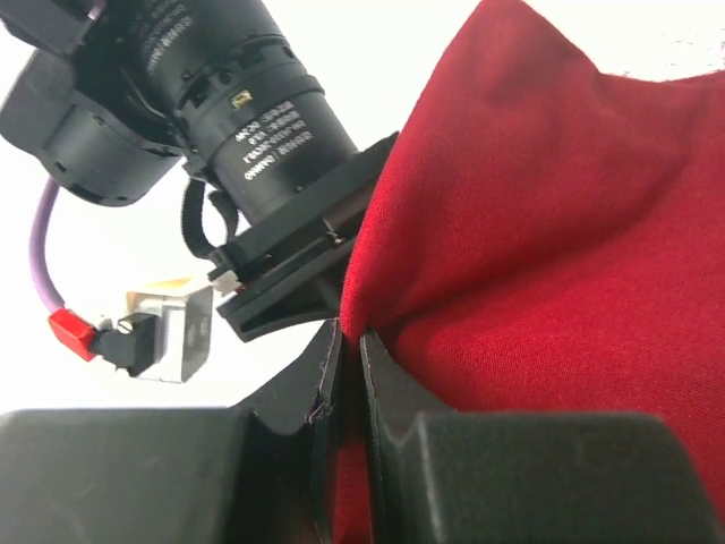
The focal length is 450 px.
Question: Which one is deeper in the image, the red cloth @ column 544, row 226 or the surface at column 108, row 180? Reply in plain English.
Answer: Comparing the surface at column 108, row 180 with the red cloth @ column 544, row 226, the object at greater depth is the surface at column 108, row 180.

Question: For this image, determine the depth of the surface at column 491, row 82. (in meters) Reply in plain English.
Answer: From the viewpoint of this photo, the surface at column 491, row 82 is 0.169 m away.

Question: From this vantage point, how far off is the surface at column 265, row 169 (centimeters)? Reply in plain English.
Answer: The distance between the lens and the surface at column 265, row 169 is 16.2 cm.

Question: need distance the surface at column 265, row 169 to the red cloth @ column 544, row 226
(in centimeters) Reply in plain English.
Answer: The segment joining the surface at column 265, row 169 and the red cloth @ column 544, row 226 has a length of 10.2 cm.

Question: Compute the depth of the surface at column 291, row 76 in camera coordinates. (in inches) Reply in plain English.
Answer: The range from the camera to the surface at column 291, row 76 is 6.6 in.

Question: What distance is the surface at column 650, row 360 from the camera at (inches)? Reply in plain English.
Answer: Looking through the camera, the surface at column 650, row 360 is about 5.4 in away.

